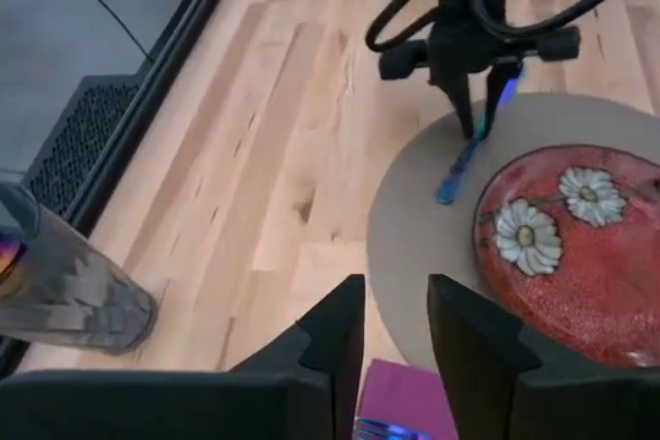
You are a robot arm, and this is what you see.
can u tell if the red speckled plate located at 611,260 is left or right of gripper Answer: Right.
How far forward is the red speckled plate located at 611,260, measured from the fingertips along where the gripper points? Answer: 21.0 cm.
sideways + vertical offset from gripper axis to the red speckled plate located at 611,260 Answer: Right: 20.1 cm, down: 8.9 cm.
